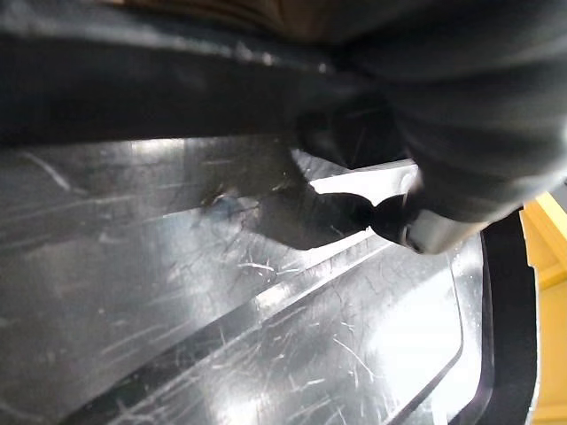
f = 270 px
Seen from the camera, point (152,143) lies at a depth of 60mm.
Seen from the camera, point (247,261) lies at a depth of 82mm.
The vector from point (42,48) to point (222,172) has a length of 40mm.
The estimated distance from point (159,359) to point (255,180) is 54mm.
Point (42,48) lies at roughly 42mm from the camera.
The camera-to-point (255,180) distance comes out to 82mm.
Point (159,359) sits 66mm from the camera.
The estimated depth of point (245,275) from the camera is 81mm.
